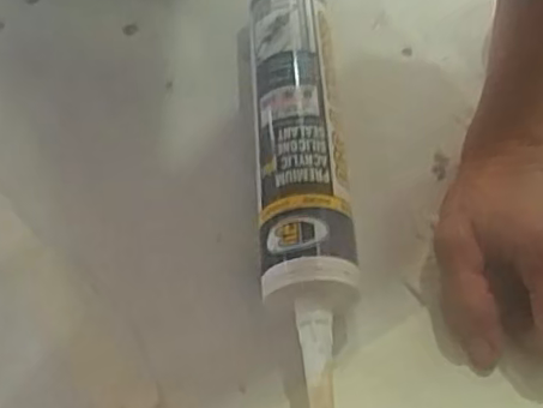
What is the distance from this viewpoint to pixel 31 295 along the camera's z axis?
0.377 meters

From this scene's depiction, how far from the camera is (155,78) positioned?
1.498ft

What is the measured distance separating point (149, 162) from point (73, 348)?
0.115m

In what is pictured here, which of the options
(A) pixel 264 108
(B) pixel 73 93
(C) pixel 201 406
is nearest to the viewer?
(C) pixel 201 406

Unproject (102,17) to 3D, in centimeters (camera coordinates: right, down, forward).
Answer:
(-10.8, -12.0, 48.2)

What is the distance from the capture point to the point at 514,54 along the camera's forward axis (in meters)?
0.373

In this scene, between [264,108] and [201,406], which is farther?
[264,108]

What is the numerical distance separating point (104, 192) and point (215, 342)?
0.348 ft

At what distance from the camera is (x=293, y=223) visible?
352mm

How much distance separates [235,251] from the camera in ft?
1.302

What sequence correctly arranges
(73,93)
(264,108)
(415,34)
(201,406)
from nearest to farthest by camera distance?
(201,406) → (264,108) → (73,93) → (415,34)

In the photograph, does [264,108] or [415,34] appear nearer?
[264,108]

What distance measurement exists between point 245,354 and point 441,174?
6.15 inches

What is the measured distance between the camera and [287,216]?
35.7 cm

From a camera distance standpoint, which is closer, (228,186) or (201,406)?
(201,406)

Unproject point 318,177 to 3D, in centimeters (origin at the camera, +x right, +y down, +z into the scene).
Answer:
(2.4, -1.3, 36.7)

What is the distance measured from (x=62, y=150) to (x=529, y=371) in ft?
0.901

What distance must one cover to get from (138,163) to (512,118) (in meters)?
0.206

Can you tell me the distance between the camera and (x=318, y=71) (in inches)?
16.03

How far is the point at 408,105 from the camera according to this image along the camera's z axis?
0.453 m

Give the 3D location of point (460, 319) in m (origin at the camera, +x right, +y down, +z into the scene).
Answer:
(0.095, 0.058, 0.364)

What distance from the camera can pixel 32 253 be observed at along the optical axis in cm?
38.9

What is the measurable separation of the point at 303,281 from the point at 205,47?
19.2cm
